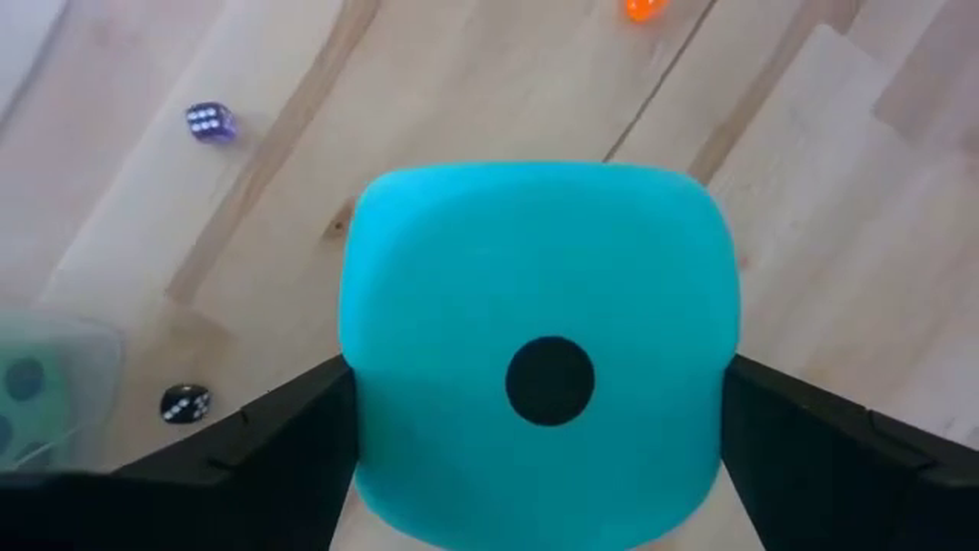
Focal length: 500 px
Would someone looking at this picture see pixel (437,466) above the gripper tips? no
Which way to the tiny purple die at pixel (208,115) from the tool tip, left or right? left
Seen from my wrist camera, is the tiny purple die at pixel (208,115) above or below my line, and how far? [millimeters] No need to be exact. up by 50 mm
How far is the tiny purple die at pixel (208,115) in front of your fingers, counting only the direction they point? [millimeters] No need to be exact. 113 mm
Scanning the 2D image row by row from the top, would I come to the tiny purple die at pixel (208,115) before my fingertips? yes
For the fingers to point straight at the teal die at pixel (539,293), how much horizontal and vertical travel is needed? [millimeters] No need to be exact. left by 2 mm, up by 22 mm
